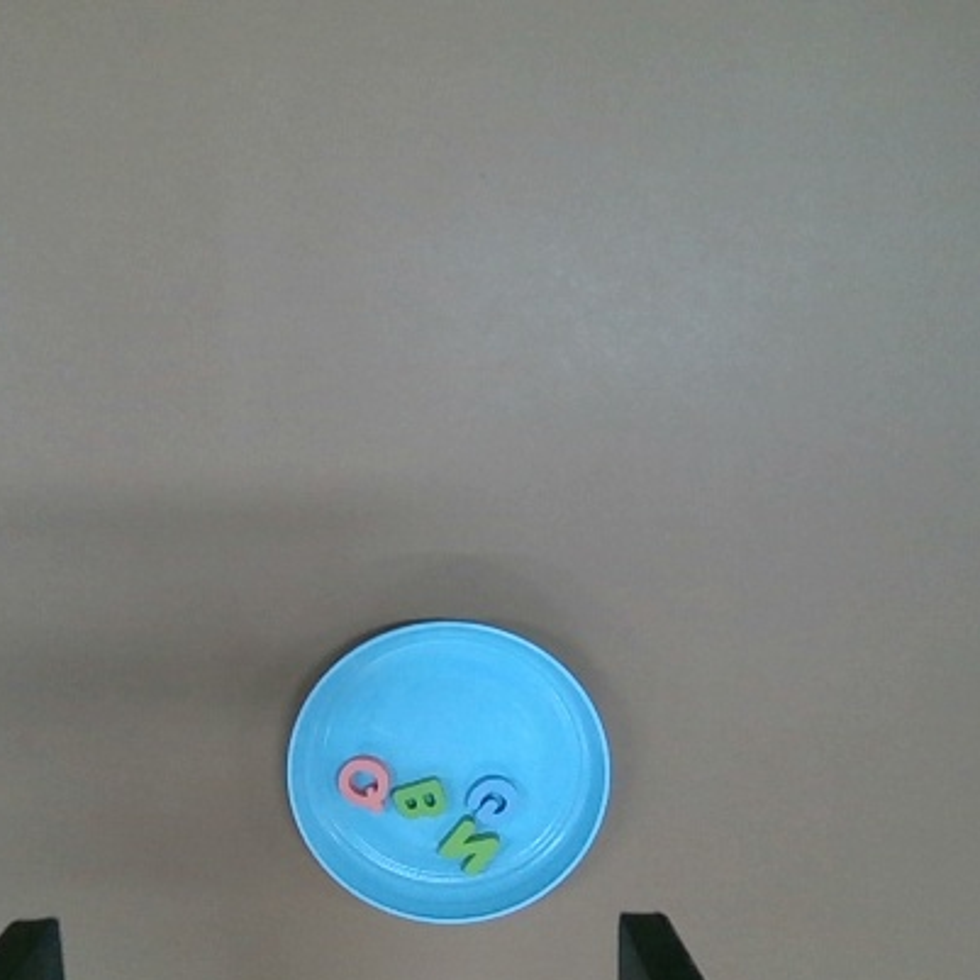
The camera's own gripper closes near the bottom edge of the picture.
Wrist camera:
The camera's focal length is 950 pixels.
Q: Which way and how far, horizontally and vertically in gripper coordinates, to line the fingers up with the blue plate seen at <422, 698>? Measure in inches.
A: right 1.1; down 2.3
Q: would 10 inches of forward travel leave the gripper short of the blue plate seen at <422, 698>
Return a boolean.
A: True
